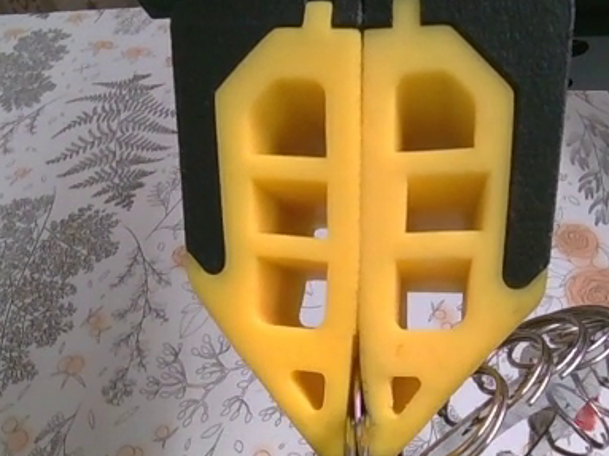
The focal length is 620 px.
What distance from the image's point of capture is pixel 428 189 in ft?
0.279

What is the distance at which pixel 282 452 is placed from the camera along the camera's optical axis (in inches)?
11.93

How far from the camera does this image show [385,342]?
0.086 m

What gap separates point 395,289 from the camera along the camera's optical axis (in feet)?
0.278

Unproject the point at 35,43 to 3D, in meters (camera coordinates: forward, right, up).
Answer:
(0.588, -0.243, 0.167)

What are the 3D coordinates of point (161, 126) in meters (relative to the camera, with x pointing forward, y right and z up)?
(0.488, -0.109, 0.077)

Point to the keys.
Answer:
(552, 393)

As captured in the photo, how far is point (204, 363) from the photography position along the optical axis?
13.50 inches

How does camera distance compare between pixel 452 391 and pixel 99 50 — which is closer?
pixel 452 391

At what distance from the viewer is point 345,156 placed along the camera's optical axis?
0.083 m

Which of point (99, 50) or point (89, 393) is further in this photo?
point (99, 50)

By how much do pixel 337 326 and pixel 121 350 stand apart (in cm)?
29.5

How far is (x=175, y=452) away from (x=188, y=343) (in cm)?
6.3

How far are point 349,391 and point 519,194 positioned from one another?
0.036 m

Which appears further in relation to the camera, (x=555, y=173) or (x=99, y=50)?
(x=99, y=50)

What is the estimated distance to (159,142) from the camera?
47.5 centimetres

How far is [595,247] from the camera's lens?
0.367 metres

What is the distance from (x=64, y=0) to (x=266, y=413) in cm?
53.9
